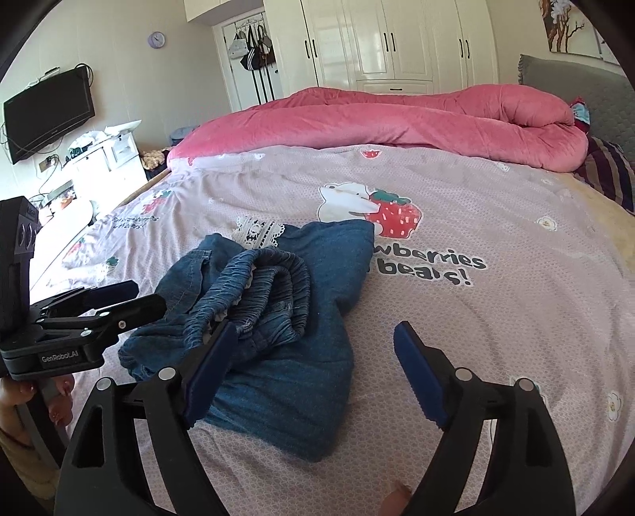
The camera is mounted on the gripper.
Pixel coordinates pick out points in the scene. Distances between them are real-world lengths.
Distance (the spot at (278, 134), the spot at (185, 154)): 402 mm
distance from camera to the spot at (386, 241): 271 mm
farther from viewpoint the spot at (359, 57) vs the spot at (254, 179): The spot at (359, 57)
camera range to the spot at (278, 134): 610 mm
the spot at (185, 154)-the spot at (274, 343) closer to camera: The spot at (274, 343)
